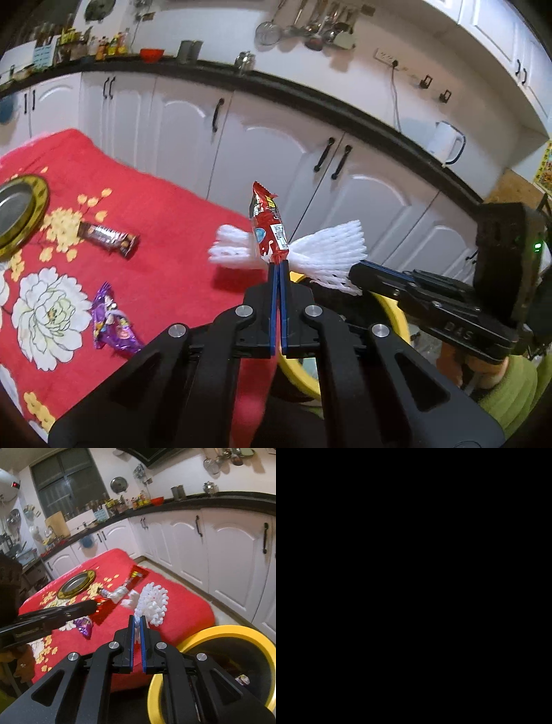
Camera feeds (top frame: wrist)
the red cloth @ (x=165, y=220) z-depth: 24.9 cm
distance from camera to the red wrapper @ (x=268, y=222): 16.0 cm
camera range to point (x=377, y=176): 62.3 cm
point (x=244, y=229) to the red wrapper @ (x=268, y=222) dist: 14.3 cm
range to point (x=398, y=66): 76.8 cm
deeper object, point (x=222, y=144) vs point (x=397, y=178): Point (x=222, y=144)
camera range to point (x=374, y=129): 53.6 cm
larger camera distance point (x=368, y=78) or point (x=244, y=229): Point (x=368, y=78)
